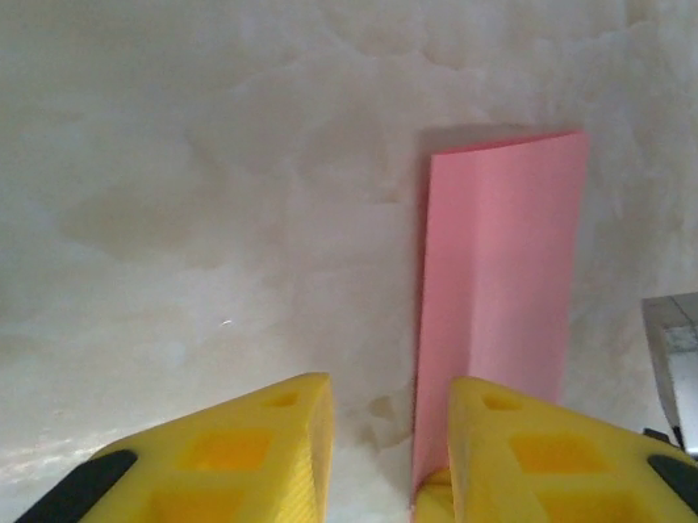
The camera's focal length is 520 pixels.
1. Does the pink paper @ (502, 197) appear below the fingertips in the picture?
no
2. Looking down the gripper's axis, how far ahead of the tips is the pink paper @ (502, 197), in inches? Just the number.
4.1
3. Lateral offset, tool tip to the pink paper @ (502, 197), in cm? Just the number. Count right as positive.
4.1
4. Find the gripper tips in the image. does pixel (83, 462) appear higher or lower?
lower
